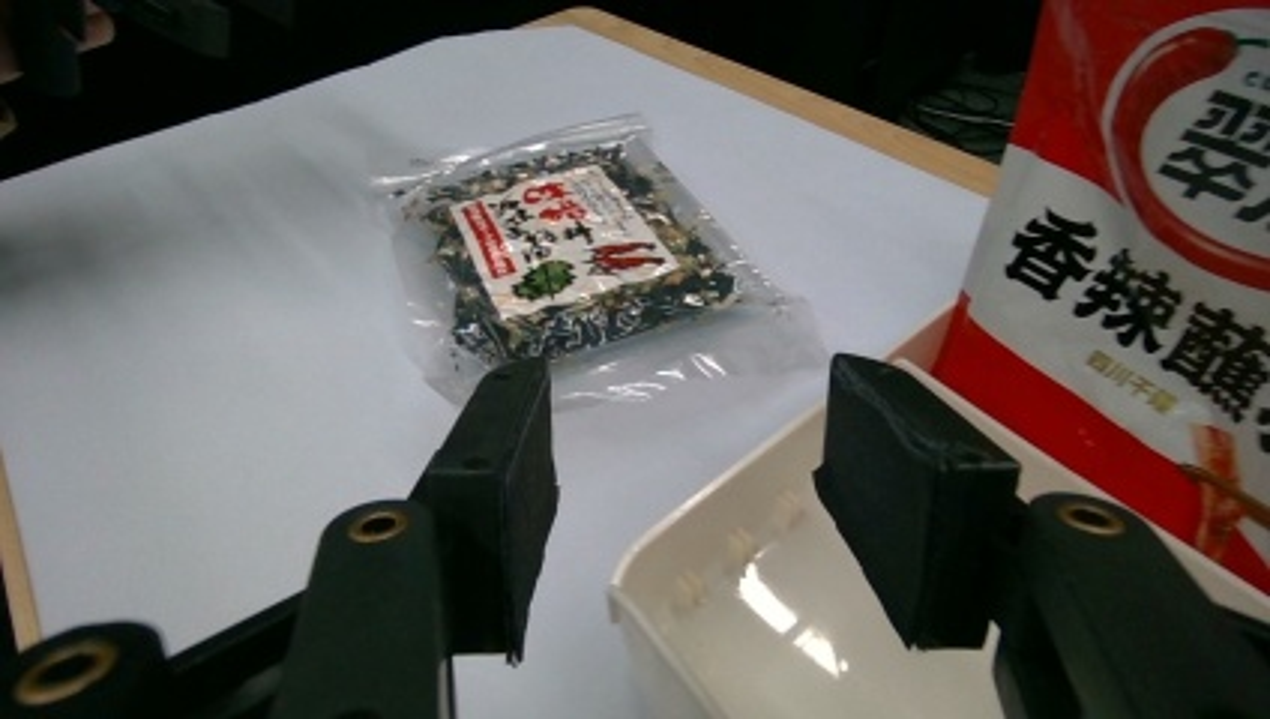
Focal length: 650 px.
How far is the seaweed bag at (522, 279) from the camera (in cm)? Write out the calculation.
Physical size ~ 17.8 cm
Edges: (410, 301), (730, 240)
Apparent size = sqrt((730 - 410)**2 + (301 - 240)**2) = 326 px
Depth = focal length * physical size / apparent size = 650 * 17.8 / 326 = 35.5 cm
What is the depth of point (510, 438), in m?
0.08
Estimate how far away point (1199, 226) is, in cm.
17.0
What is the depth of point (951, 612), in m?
0.07
